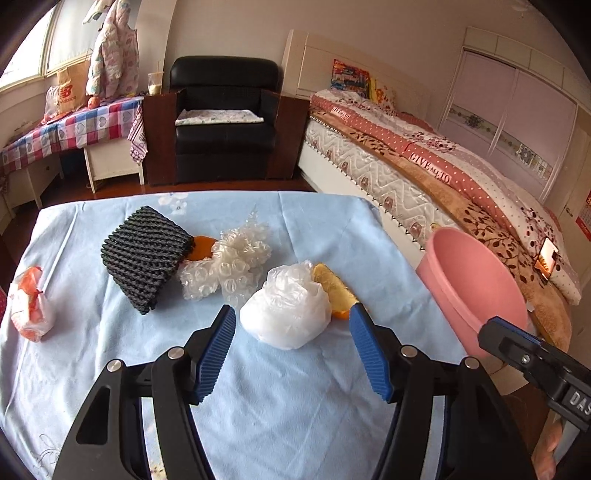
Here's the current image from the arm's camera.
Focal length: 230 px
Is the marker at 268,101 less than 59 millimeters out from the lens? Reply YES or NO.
Not visible.

